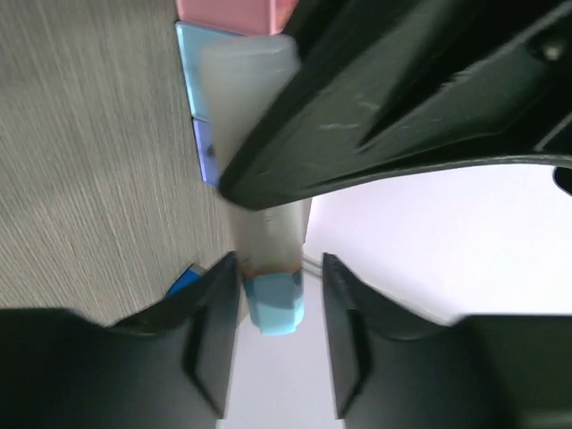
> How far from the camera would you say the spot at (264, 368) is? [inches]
25.2 inches
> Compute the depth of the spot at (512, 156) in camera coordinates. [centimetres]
8.9 centimetres
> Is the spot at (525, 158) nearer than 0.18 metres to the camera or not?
Yes
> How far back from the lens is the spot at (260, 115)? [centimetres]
8.3 centimetres
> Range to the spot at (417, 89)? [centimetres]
7.4 centimetres
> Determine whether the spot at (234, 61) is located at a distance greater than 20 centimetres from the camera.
No
